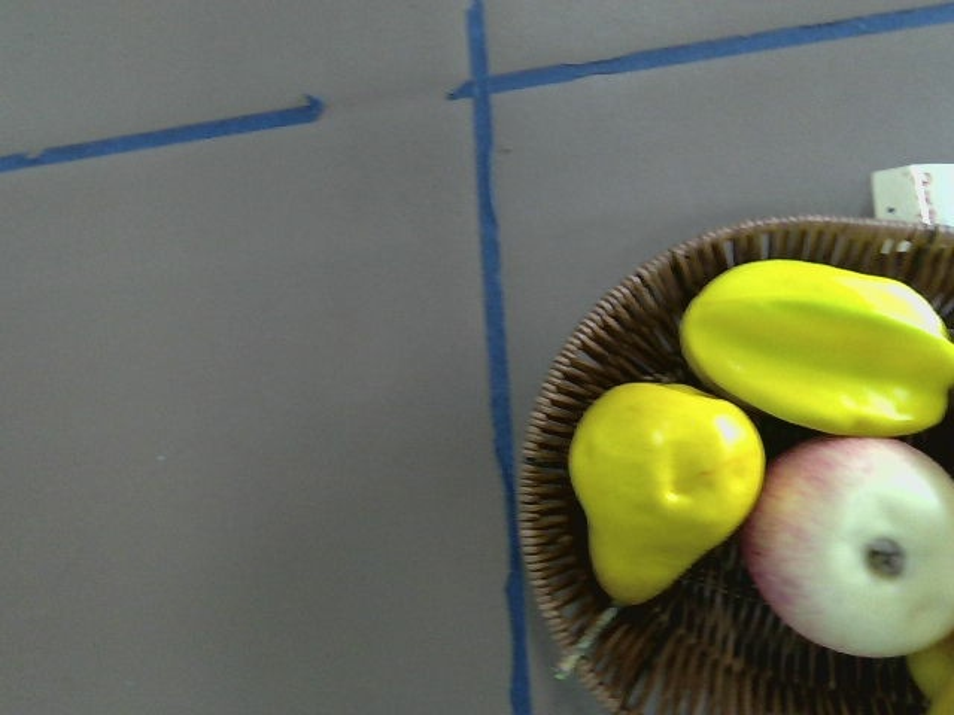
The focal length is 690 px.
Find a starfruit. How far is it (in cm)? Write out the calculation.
Position in the image: (836, 350)
Opposite edges: (801, 425), (835, 266)
Apparent size = sqrt((835 - 801)^2 + (425 - 266)^2) = 163 px
Real size: about 6.5 cm
Distance from the camera = focal length * real size / apparent size = 690 * 6.5 / 163 = 27.5 cm
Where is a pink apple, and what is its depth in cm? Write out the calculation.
Position in the image: (850, 528)
Opposite edges: (847, 438), (847, 653)
Apparent size = 653 - 438 = 215 px
Real size: about 7.5 cm
Distance from the camera = focal length * real size / apparent size = 690 * 7.5 / 215 = 24.1 cm
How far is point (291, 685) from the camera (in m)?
0.343
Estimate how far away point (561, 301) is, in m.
0.344
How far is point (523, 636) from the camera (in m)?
0.328
